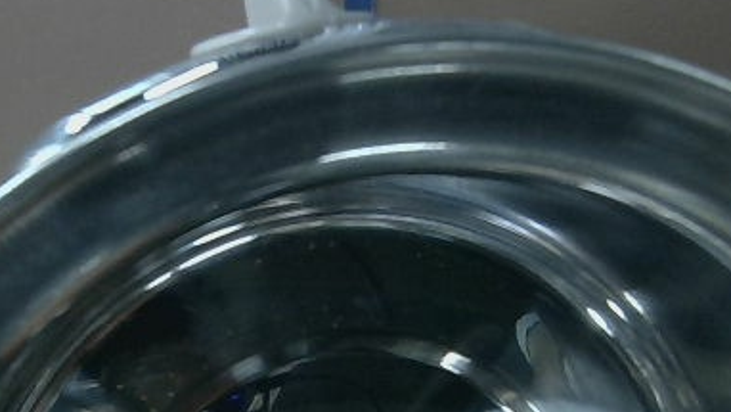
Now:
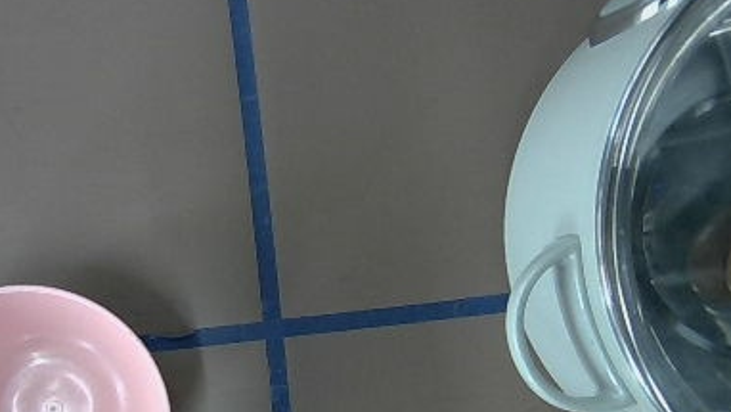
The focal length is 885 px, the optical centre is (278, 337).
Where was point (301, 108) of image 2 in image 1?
out of view
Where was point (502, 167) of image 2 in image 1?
out of view
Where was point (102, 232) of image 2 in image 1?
out of view
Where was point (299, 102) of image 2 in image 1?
out of view
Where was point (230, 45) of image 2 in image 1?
out of view
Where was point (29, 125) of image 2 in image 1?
out of view
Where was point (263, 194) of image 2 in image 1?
out of view
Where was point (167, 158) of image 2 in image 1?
out of view
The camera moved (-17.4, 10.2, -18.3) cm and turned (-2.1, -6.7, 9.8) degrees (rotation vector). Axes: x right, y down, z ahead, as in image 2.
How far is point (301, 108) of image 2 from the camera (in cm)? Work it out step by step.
In image 1: out of view, so can't triangulate
Estimated depth ≈ 46.0 cm
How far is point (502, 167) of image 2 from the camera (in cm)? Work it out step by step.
In image 1: out of view, so can't triangulate
Estimated depth ≈ 46.6 cm
